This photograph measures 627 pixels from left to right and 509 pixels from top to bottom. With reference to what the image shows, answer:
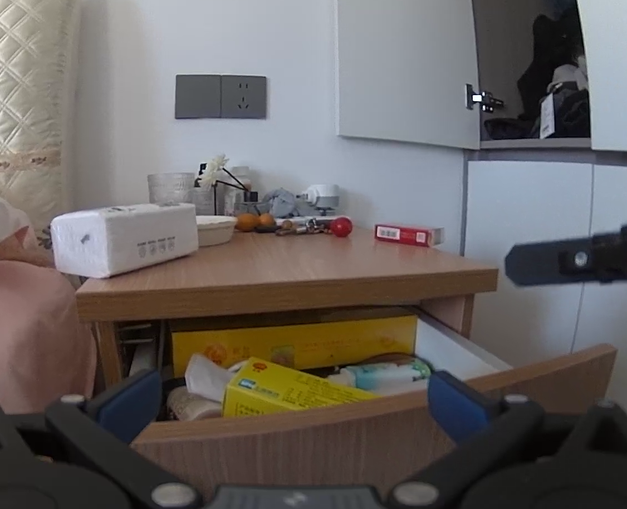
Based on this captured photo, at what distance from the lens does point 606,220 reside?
562mm

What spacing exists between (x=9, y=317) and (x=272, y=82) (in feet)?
2.045

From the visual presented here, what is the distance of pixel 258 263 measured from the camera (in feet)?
1.336

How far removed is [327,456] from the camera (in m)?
0.187

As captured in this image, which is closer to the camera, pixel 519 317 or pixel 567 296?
pixel 567 296

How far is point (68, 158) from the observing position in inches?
23.04

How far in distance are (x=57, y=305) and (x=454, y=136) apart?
32.86 inches

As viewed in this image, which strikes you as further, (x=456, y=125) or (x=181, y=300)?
(x=456, y=125)

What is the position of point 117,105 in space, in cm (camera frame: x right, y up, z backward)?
(-35.8, 28.1, -66.5)

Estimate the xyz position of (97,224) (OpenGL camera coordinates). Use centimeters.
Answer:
(-18.8, 2.8, -32.5)

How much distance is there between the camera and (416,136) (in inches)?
33.21

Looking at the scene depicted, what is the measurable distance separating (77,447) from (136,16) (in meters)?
0.815

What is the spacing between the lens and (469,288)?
0.398 m

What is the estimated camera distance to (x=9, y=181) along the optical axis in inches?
19.66

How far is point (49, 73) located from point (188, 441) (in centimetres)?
63.5

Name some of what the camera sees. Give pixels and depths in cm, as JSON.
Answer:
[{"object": "long yellow carton", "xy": [297, 339], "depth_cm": 41.0}, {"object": "white wardrobe", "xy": [553, 220], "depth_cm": 68.1}, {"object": "white tissue pack", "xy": [124, 239], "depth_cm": 34.3}, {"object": "nightstand drawer", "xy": [358, 425], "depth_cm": 18.9}, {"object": "yellow box", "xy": [291, 392], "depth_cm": 30.4}, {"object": "red cigarette box", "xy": [408, 235], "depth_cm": 54.5}]

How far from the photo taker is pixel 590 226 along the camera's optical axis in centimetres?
59.6

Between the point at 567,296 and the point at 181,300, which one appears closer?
the point at 181,300
